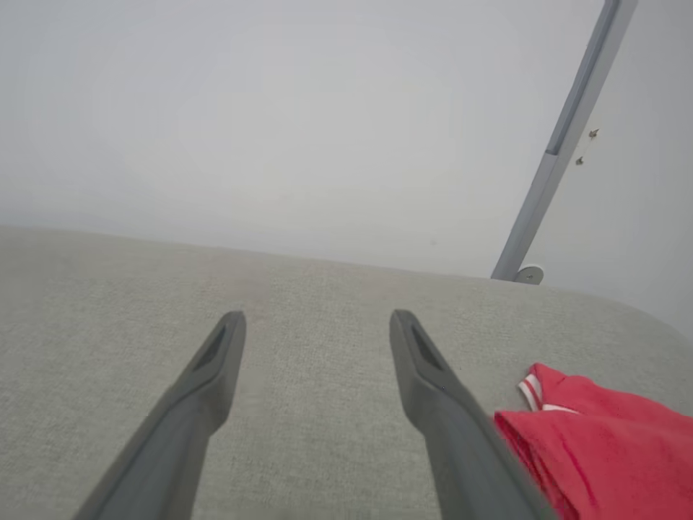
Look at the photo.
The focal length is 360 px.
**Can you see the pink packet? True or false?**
False.

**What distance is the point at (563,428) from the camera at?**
About 7.7 inches.

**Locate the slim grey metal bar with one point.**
(563,144)

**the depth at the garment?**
About 7.6 inches.

